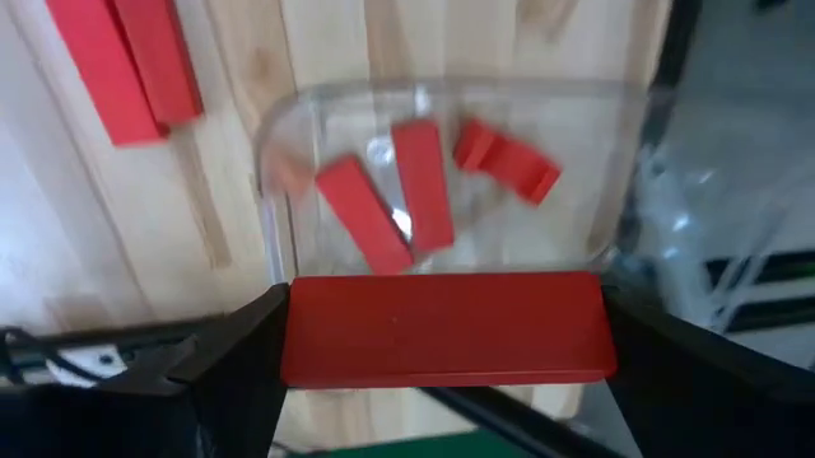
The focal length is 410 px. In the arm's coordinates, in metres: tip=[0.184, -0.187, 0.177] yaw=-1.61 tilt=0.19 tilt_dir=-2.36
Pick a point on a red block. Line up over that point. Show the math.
Red block: pixel (445, 327)
Spot straight below the gripper: (449, 304)
Gap right in the image ≈ -0.004 m
Gap up in the image ≈ 0.004 m
Image right, in the arm's axes = (cos(yaw), sin(yaw)) = (cos(-1.61), sin(-1.61)) = (-0.039, -0.999)
Image up, in the arm's axes = (-sin(yaw), cos(yaw)) = (0.999, -0.039)
Move = gap right × image right + gap up × image up = -0.004 × (-0.039, -0.999) + 0.004 × (0.999, -0.039) = (0.004, 0.004) m
New position = tip + move = (0.184, -0.187) + (0.004, 0.004) = (0.188, -0.183) m
Length of the move = √(0.004² + 0.004²) = 0.006 m
Lined up already (within 0.02 m)? 0.006 < 0.02, so yes
